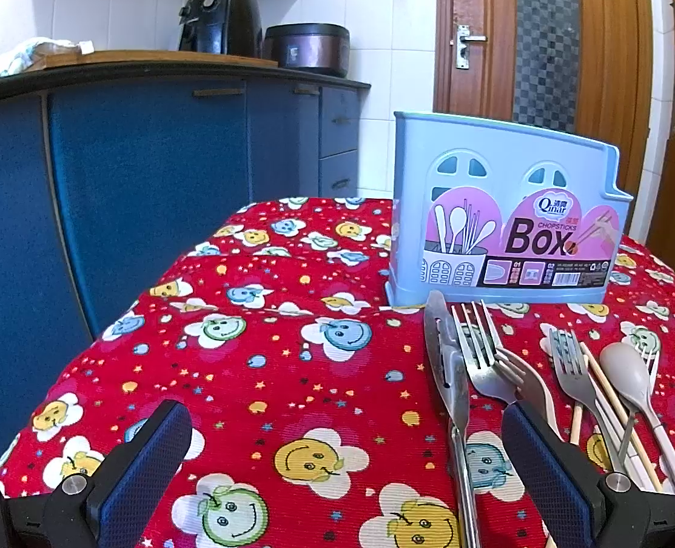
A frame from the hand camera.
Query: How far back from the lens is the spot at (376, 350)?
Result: 20.6 cm
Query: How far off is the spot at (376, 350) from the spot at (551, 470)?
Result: 13.9 cm
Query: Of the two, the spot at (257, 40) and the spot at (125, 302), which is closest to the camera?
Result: The spot at (125, 302)
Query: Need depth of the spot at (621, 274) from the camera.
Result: 33.5 cm
